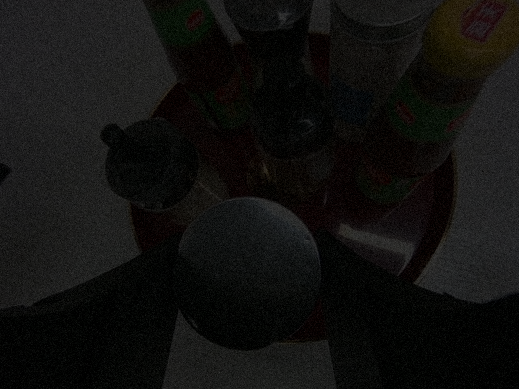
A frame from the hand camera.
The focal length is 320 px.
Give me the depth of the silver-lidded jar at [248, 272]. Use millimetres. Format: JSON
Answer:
{"answer_mm": 114}
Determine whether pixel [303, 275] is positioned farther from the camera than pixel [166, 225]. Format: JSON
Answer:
{"answer": false}
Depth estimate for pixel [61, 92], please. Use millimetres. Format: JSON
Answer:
{"answer_mm": 401}
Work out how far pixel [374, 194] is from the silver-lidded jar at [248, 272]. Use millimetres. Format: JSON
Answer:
{"answer_mm": 182}
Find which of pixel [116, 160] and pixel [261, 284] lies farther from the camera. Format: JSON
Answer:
{"answer": "pixel [116, 160]"}
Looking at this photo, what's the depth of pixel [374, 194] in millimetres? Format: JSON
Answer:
{"answer_mm": 263}
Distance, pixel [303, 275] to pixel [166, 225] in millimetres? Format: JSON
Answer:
{"answer_mm": 236}
